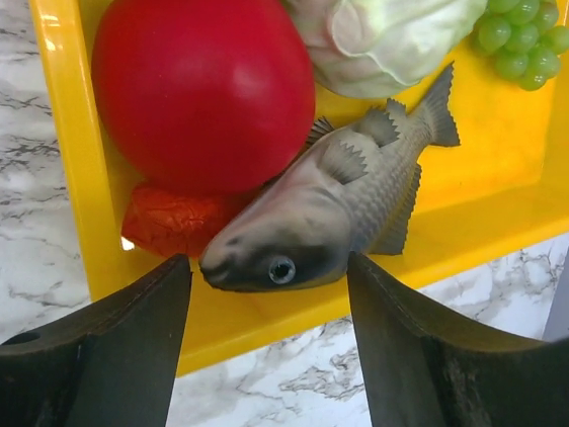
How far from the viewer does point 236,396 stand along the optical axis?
0.817 ft

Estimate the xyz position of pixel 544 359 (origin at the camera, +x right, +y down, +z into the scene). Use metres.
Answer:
(0.027, 0.015, 0.042)

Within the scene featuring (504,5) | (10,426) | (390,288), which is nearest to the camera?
(10,426)

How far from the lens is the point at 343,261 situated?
0.16 meters

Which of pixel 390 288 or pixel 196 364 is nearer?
pixel 390 288

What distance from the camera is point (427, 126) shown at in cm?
25.0

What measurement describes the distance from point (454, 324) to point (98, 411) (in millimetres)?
72

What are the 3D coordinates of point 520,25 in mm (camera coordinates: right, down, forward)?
(144, -114, 238)

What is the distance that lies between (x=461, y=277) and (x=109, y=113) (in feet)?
0.99

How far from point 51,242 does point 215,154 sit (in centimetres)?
9.6

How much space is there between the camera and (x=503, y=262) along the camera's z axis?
35.9cm

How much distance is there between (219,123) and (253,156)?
0.02 metres

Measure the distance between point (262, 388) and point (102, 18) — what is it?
0.736 feet

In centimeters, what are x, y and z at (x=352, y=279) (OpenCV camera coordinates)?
(2.4, 2.3, 13.7)

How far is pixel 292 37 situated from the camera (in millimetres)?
133

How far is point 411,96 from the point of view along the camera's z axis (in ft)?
0.83

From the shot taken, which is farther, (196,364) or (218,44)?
(196,364)

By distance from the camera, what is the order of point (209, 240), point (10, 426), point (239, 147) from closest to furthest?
point (10, 426) → point (239, 147) → point (209, 240)

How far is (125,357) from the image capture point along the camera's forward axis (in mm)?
89

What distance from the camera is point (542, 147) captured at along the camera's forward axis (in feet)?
1.09

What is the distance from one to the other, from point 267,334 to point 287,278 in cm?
3.1

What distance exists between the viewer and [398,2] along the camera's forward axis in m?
0.13

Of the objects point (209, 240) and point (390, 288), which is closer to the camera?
point (390, 288)
